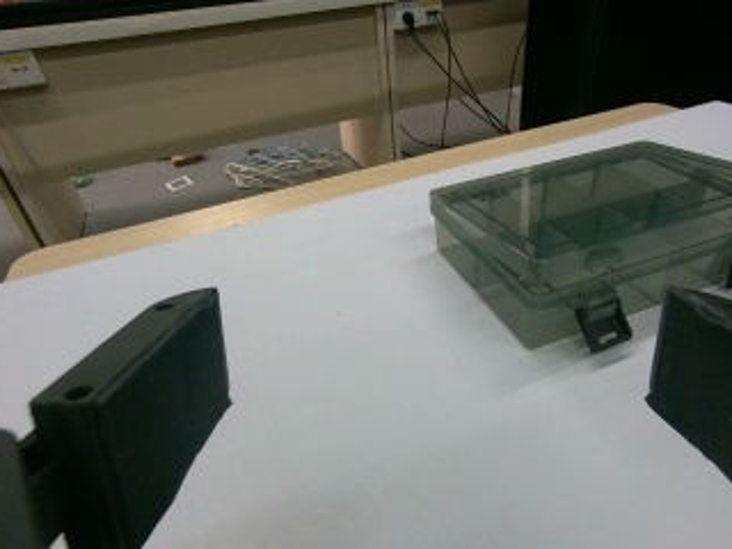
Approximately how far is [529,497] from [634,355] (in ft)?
0.368

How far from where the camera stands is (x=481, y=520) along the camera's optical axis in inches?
7.99

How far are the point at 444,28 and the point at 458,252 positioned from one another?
1.610 meters

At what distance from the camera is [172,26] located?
1416 millimetres

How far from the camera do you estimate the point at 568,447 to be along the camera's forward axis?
0.741 feet

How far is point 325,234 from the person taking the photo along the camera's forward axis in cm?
41.7

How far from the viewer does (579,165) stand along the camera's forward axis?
0.380m

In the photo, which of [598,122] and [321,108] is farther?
[321,108]

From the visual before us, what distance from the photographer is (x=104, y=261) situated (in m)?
0.415

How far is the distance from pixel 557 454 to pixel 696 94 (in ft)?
4.209

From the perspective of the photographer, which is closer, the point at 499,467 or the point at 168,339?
the point at 168,339

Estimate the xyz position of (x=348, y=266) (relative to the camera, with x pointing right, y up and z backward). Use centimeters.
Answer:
(-1.2, 0.6, -37.3)

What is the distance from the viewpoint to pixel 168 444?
0.076m

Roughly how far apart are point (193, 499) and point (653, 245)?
0.911 ft

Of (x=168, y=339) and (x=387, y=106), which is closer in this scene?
(x=168, y=339)

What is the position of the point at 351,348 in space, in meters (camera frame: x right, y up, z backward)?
(-0.008, -0.044, -0.299)

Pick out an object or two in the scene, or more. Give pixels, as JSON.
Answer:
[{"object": "box", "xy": [611, 234]}]

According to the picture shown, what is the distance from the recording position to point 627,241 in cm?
26.4
